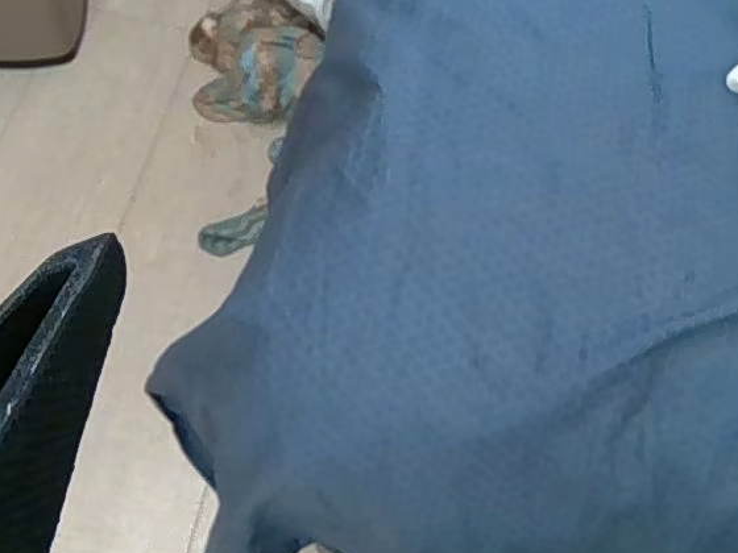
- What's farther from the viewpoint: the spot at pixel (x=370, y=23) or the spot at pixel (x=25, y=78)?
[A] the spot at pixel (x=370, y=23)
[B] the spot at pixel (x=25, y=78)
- B
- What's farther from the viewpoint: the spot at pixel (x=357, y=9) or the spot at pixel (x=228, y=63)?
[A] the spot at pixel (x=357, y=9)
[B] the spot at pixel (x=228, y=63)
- B
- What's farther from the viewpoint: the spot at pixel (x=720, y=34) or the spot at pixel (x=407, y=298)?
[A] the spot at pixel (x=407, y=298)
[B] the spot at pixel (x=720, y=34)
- B
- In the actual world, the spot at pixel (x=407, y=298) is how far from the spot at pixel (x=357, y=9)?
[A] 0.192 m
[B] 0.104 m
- A
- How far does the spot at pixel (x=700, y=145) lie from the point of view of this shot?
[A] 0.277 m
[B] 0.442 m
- B
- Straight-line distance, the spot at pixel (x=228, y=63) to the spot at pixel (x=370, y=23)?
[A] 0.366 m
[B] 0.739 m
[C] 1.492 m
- B
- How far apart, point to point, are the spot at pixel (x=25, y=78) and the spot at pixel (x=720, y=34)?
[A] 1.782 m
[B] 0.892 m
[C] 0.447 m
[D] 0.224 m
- B
